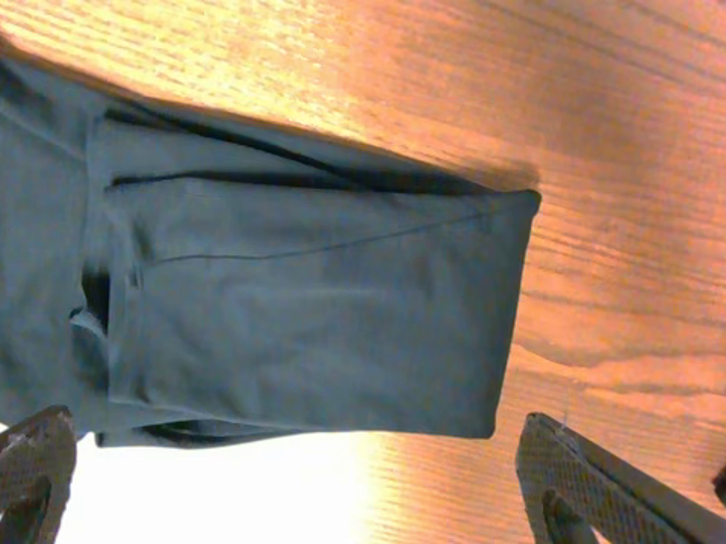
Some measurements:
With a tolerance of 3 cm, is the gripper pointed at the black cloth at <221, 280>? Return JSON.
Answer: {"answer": false}
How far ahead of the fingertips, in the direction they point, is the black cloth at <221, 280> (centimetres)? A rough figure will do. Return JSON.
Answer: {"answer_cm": 17}
